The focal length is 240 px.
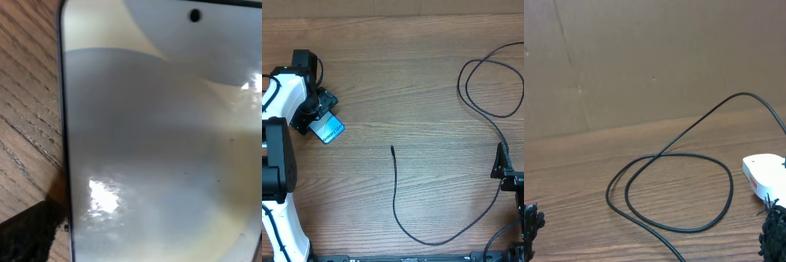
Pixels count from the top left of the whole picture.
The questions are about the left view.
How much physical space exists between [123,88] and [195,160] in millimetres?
37

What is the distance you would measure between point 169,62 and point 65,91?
0.037 meters

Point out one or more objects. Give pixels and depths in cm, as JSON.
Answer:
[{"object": "phone", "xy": [183, 124], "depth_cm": 8.3}]

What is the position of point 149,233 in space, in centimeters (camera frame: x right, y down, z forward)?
(0.8, 4.4, 10.1)

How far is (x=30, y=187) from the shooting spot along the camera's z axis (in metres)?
0.101

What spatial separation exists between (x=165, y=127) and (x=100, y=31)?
3.8 cm

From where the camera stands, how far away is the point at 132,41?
7.5cm

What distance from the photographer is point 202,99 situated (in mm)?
79

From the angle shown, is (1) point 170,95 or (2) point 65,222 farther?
(2) point 65,222

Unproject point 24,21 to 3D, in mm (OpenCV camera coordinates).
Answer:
(-33, -34, 79)

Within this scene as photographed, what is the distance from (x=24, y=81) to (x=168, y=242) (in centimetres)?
8.5

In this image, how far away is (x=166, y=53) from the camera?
75 mm

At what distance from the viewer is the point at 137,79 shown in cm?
7.9

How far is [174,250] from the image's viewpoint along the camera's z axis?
0.102m

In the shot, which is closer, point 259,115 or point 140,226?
point 259,115

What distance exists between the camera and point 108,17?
0.242 feet

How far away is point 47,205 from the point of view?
95mm
